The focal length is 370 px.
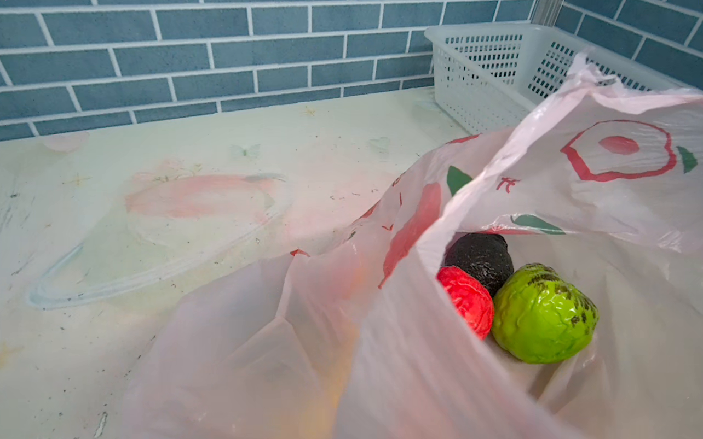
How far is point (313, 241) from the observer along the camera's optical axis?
392 millimetres

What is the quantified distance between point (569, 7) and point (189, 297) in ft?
2.70

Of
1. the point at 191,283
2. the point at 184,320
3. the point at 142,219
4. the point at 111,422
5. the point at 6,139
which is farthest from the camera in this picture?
the point at 6,139

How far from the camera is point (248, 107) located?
0.63 m

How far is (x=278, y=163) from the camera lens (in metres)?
0.49

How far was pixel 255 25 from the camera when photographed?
22.20 inches

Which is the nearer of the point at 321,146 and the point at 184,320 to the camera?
the point at 184,320

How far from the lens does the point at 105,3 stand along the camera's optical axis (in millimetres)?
482

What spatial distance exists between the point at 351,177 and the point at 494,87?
22.1 centimetres

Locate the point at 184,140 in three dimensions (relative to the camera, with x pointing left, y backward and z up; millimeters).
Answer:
(228, -509, 99)

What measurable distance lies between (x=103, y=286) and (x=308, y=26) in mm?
458

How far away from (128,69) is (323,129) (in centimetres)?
28.3

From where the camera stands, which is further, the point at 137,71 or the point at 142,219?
the point at 137,71

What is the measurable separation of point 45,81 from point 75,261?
0.30 m

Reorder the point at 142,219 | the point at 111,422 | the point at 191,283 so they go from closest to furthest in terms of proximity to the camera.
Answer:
the point at 111,422
the point at 191,283
the point at 142,219

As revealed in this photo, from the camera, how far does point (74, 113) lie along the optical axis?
1.752ft

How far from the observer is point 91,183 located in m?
0.43

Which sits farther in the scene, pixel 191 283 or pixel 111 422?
pixel 191 283

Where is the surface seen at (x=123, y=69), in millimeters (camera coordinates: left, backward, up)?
(321, -530, 196)

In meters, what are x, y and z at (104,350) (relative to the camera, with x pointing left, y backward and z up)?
(0.195, -0.290, -0.098)

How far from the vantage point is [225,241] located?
0.38 m

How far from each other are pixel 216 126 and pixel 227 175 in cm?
11.4

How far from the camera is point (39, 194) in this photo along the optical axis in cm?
41.2
